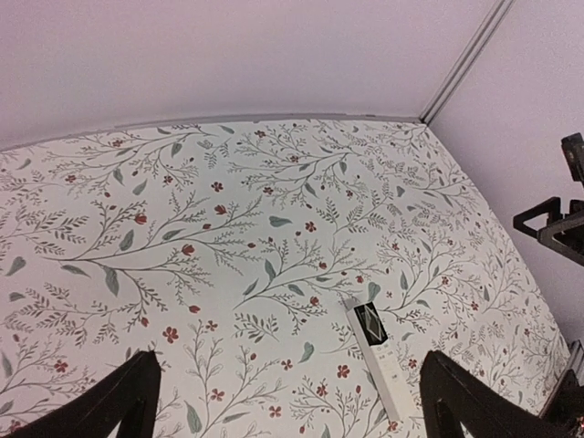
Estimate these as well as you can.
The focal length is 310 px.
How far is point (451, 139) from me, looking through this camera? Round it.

roughly 76 cm

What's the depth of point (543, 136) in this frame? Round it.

roughly 53 cm

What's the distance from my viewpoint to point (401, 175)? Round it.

roughly 58 cm

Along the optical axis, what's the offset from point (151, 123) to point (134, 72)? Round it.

roughly -7 cm

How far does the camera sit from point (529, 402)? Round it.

roughly 36 cm

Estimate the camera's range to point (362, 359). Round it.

roughly 34 cm

